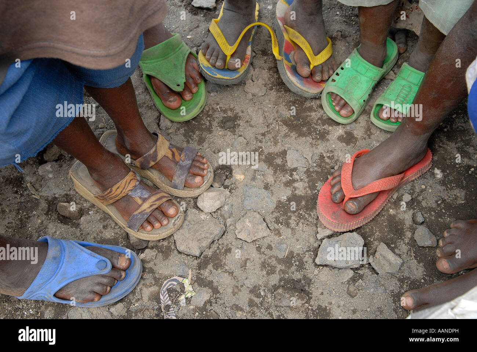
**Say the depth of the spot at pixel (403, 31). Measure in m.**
0.956 m

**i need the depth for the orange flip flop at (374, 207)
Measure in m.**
0.775 m

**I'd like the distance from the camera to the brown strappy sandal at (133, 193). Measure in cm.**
77.6 cm

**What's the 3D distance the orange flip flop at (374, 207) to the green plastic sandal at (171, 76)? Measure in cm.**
46.5 cm

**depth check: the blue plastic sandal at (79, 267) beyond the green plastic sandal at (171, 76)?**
no

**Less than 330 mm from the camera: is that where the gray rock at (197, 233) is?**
no

